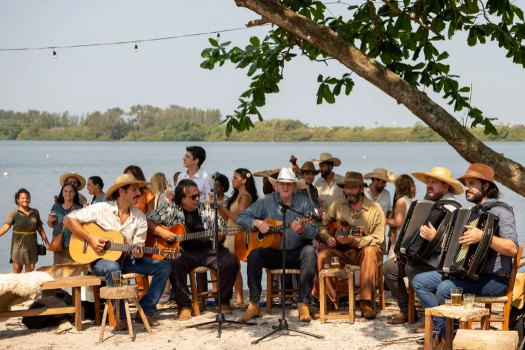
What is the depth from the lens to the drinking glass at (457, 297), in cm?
628.9
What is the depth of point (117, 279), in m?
7.660
